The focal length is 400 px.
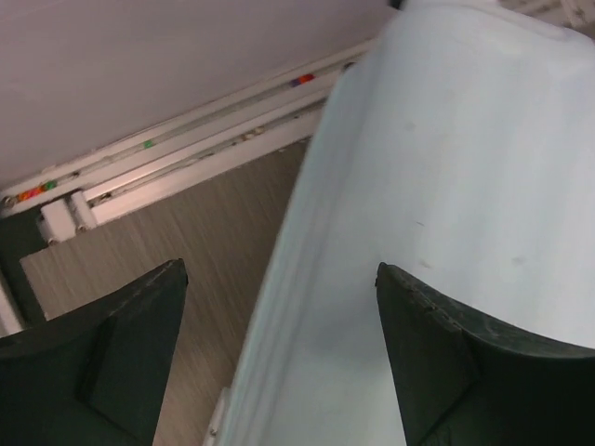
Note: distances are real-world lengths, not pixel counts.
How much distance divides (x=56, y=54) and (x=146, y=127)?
17.7 centimetres

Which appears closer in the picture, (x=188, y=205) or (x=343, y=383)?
(x=343, y=383)

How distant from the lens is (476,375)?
0.07m

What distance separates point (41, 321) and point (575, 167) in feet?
1.36

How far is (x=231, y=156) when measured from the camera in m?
0.40

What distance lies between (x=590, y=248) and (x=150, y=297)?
0.650 feet

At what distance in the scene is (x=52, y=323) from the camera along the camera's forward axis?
0.287 feet

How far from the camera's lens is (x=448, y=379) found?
0.09 m

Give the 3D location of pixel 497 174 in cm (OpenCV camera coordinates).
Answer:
(9.2, -2.2, 18.7)

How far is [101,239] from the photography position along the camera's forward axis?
364 millimetres

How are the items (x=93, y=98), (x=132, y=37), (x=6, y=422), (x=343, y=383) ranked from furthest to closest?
1. (x=93, y=98)
2. (x=132, y=37)
3. (x=343, y=383)
4. (x=6, y=422)

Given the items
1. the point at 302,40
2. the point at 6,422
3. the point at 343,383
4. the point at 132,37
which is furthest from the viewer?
the point at 302,40

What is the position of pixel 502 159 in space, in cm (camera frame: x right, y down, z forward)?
(9.5, -3.0, 18.8)

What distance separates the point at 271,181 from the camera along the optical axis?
39.4 centimetres

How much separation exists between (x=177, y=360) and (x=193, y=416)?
55 mm

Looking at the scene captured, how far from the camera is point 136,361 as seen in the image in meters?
0.10

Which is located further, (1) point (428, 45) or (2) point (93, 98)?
(2) point (93, 98)

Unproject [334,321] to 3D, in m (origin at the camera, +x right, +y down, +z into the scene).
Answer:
(0.016, 0.042, 0.172)

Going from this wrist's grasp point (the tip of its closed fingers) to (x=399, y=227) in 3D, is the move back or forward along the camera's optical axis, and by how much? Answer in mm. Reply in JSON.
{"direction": "forward", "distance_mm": 29}

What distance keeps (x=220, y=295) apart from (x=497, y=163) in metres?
0.27

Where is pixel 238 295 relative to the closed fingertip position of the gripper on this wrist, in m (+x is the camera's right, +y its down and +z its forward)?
(-0.049, 0.051, 0.233)

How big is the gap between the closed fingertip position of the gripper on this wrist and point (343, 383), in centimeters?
6.0

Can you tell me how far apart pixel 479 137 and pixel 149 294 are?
0.16 metres

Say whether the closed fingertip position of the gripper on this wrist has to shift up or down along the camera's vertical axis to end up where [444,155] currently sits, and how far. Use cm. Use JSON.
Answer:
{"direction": "up", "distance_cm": 4.9}

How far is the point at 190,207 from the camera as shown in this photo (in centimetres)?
37.9

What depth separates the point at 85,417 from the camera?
0.08m

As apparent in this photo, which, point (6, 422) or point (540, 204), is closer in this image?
point (6, 422)
